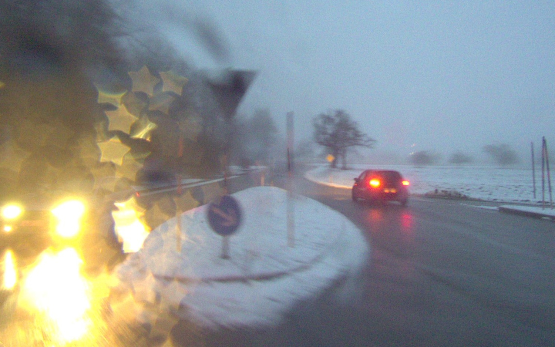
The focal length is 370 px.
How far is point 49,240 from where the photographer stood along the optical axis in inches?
321

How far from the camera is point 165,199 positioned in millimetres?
21683

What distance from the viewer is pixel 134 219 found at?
1118 centimetres

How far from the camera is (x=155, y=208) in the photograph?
54.9ft

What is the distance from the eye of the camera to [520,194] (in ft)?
67.4

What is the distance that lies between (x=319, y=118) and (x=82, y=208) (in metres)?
44.1

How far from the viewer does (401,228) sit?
31.5 feet

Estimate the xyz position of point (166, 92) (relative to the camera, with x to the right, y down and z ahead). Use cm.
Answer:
(-1355, -960, 4508)

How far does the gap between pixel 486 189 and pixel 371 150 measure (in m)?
35.5

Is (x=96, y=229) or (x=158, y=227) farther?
(x=158, y=227)

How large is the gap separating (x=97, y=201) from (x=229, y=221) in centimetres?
323

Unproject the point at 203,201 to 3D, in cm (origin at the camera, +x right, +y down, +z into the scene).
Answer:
(-108, 40, 544)

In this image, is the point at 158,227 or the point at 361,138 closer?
the point at 158,227

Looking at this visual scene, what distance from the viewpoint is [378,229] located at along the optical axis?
9.51 meters

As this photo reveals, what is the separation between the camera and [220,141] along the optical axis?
211 feet

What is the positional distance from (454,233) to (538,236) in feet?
5.79

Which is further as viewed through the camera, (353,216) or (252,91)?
(353,216)

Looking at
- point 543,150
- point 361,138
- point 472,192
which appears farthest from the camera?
point 361,138

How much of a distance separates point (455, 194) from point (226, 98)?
43.7 m

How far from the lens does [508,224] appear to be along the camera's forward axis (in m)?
10.2

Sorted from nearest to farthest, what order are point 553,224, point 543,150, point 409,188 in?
point 553,224 → point 543,150 → point 409,188

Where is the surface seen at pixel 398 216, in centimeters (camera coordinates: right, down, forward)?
(439, 150, 1335)

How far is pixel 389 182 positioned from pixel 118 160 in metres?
25.5
